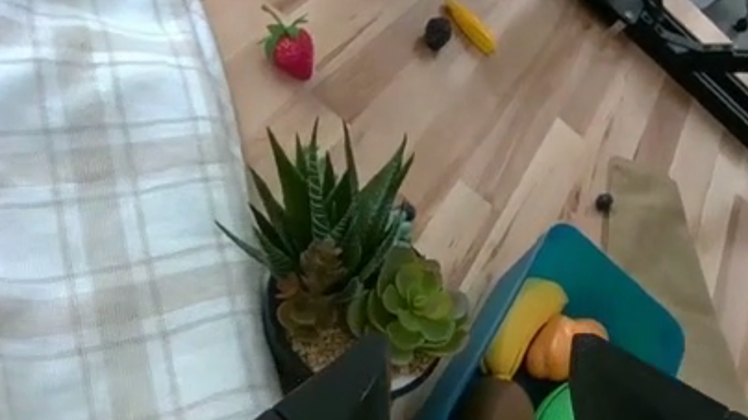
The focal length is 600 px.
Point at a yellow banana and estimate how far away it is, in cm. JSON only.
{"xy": [463, 17], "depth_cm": 54.4}
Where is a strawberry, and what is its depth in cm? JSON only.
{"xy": [287, 43], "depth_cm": 41.6}
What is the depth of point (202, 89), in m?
0.355
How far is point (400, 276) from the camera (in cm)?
31.4
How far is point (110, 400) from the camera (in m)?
0.279
